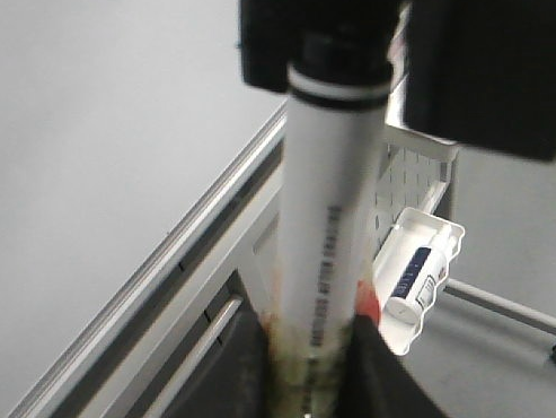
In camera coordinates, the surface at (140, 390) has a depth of 33 centimeters.
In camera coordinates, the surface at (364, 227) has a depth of 8 centimeters.
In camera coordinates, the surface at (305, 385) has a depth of 9 centimeters.
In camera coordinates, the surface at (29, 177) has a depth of 23 centimeters.
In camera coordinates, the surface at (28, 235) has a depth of 24 centimeters.
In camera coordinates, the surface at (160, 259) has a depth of 31 centimeters.
